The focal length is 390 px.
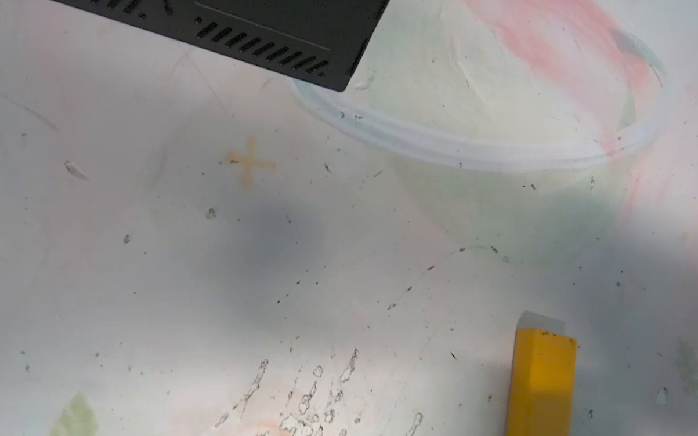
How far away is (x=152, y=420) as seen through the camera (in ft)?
0.517

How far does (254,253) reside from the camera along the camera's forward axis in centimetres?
18.4

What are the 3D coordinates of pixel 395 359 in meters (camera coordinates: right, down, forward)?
(0.024, 0.068, 0.193)

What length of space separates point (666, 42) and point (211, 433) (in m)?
0.384

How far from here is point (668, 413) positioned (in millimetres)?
236

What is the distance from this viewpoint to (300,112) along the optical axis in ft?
0.671

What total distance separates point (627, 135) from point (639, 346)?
13.1 cm

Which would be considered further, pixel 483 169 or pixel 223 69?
pixel 483 169

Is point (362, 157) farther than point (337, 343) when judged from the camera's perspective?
Yes

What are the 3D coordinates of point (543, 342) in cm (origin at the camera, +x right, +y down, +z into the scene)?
(10.3, 6.3, 20.2)

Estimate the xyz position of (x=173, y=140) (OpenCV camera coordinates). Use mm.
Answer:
(-81, -32, 184)

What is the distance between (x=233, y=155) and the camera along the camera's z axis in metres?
0.190

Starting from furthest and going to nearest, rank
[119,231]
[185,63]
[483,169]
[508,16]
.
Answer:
1. [508,16]
2. [483,169]
3. [185,63]
4. [119,231]

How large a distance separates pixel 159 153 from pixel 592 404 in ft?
0.875

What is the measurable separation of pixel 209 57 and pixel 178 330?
0.122m

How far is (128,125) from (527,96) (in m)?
0.223

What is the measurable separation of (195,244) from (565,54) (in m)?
0.254

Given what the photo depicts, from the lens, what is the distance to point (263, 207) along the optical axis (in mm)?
189

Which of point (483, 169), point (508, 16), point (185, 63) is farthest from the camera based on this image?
point (508, 16)

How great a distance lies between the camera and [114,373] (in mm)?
158

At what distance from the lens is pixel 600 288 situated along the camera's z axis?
0.239 m

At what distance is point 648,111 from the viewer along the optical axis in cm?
28.1
